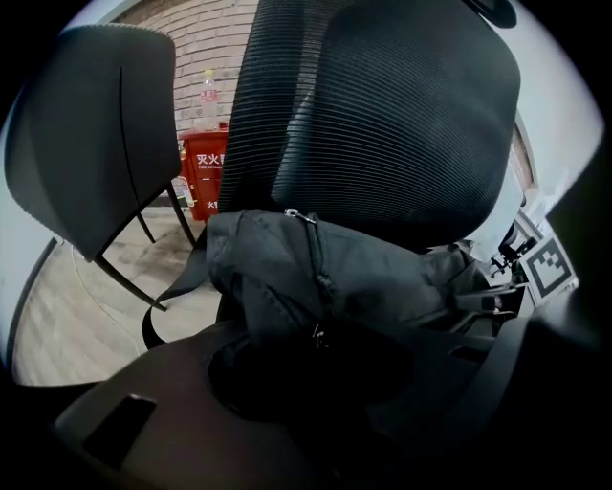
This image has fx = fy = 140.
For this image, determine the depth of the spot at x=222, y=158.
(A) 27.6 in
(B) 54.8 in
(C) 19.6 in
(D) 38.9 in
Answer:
C
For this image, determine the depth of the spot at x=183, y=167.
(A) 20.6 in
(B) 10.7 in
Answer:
A
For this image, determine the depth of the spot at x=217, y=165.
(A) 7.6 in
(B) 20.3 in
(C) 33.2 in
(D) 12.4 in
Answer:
B
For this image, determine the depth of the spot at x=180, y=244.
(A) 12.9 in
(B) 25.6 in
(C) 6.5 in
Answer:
B
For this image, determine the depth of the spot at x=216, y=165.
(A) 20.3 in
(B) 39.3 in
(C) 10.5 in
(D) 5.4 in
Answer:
A
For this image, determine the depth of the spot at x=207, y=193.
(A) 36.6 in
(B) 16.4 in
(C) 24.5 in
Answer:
C
